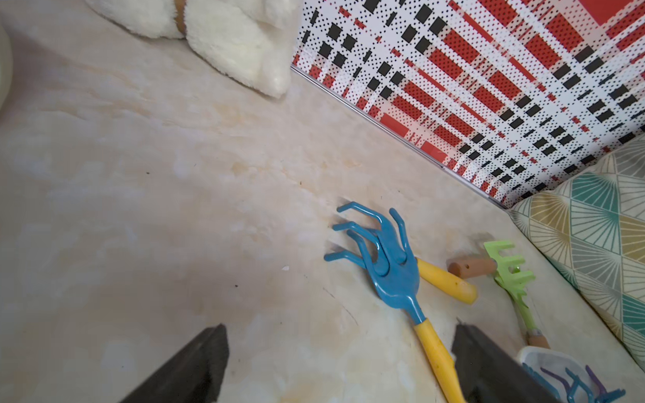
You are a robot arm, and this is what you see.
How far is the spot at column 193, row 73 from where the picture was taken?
31.9 centimeters.
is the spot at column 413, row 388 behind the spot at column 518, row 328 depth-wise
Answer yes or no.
No.
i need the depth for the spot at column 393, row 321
27.6 centimeters.
